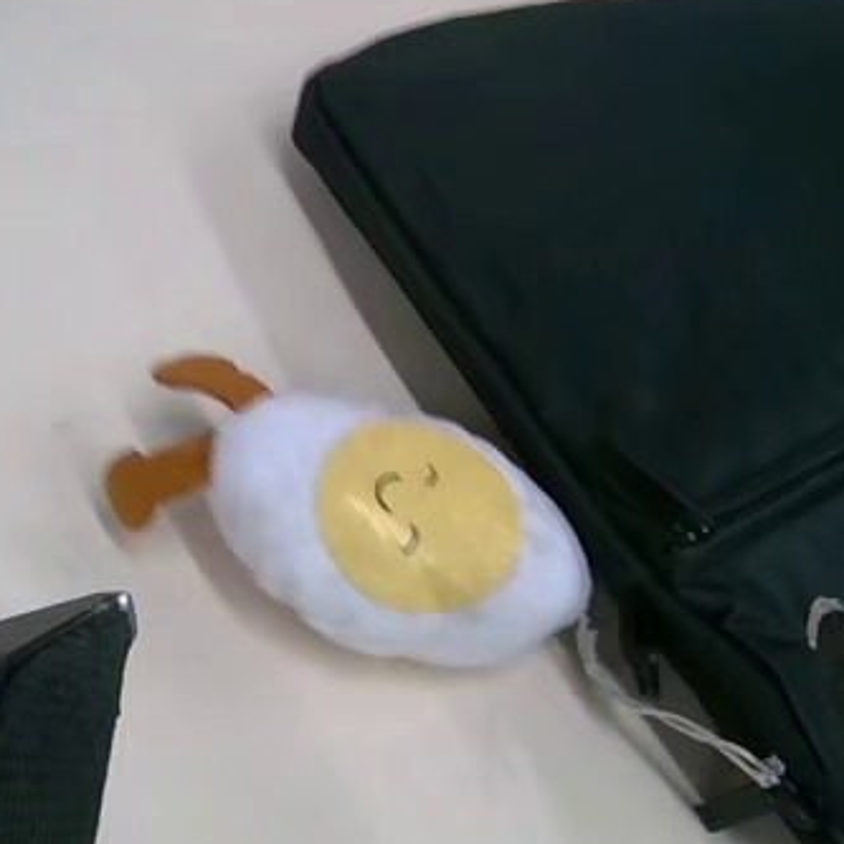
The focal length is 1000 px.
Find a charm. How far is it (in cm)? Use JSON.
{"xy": [381, 525], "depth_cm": 22.3}
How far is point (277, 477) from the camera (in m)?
0.228
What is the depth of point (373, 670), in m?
0.247
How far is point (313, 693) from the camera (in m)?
0.242
